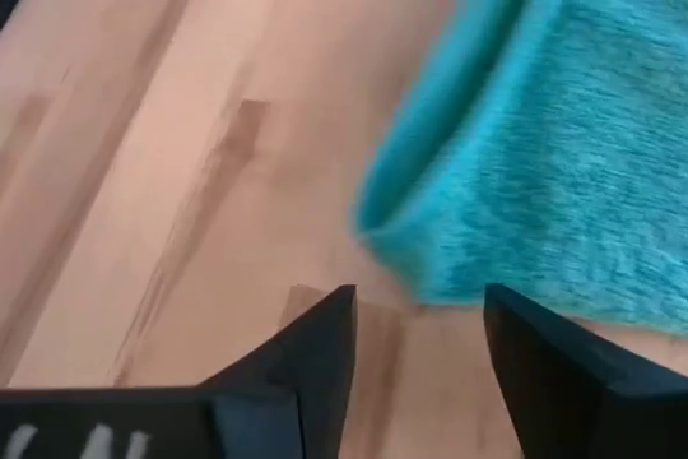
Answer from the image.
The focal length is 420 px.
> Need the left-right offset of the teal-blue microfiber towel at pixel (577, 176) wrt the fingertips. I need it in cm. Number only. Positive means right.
4.7
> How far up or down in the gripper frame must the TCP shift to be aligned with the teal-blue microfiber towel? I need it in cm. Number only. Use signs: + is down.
-2.7
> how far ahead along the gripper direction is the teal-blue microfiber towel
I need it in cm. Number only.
2.6
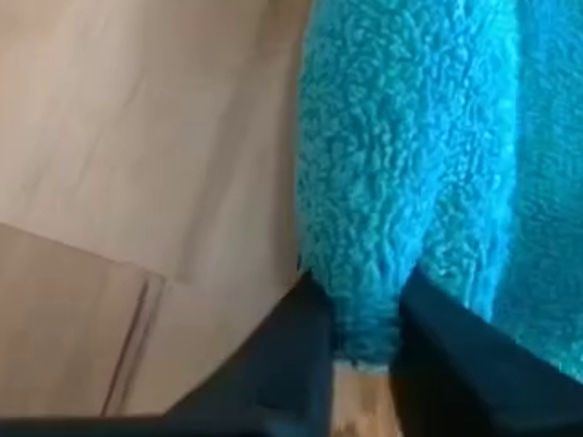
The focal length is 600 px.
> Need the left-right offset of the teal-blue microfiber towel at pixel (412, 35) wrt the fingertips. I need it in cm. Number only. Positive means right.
0.8
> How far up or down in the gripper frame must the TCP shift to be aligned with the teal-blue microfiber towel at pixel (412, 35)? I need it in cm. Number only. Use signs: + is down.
-4.5
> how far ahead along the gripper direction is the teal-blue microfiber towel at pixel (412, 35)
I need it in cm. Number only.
1.3
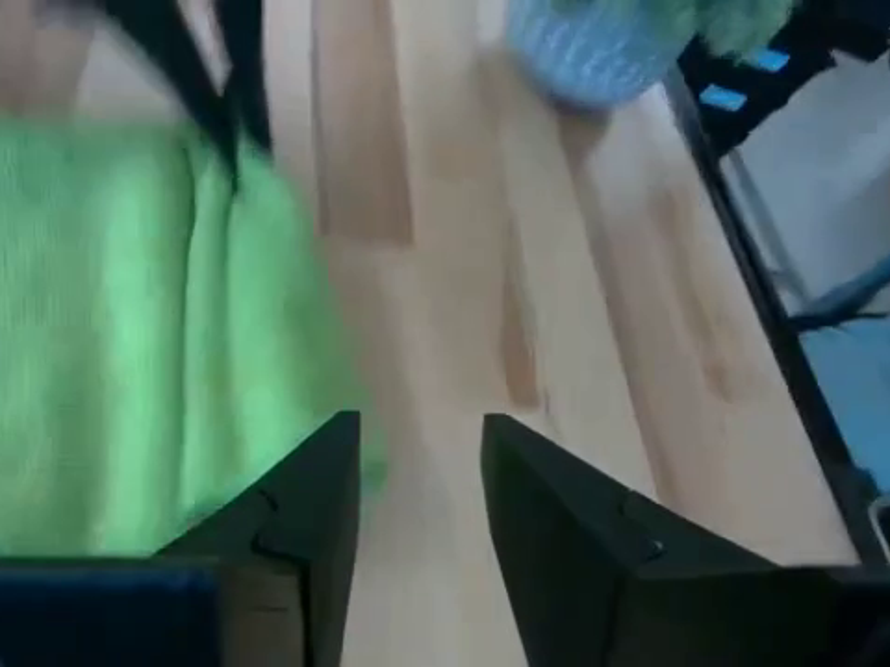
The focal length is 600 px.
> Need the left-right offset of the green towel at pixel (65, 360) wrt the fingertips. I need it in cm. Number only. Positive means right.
-8.9
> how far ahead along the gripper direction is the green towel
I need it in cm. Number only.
4.2
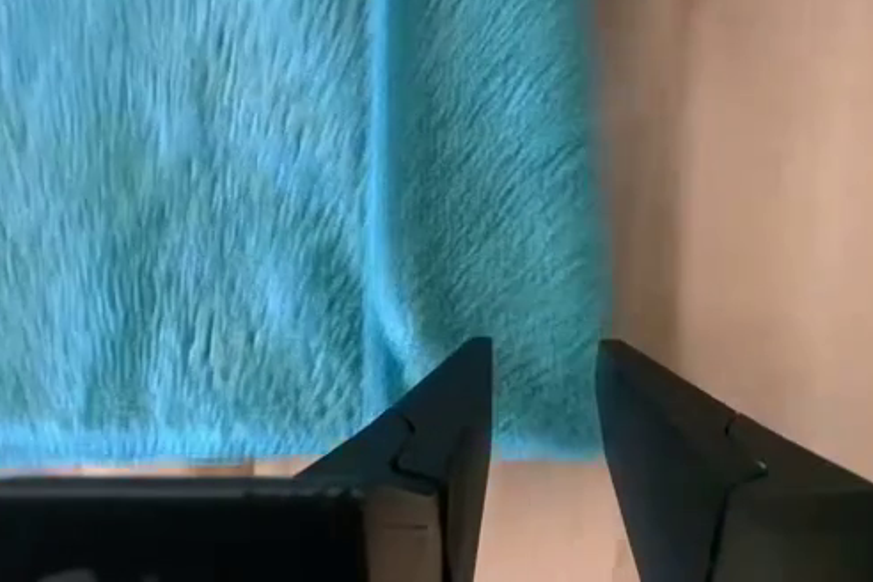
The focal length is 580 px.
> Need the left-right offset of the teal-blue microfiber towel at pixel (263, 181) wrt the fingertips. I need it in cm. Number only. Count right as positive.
-6.1
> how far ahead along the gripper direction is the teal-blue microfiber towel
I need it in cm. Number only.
2.4
